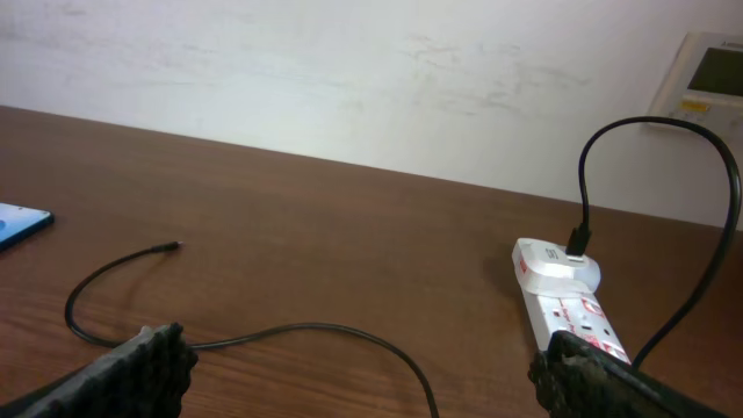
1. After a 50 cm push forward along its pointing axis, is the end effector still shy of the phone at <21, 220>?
no
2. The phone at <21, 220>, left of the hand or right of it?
The answer is left.
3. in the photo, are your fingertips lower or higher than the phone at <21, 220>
In the photo, the fingertips appear lower than the phone at <21, 220>.
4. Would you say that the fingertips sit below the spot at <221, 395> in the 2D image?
No.
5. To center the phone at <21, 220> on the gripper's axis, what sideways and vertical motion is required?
Move 35.2 cm to the left and 9.6 cm down.
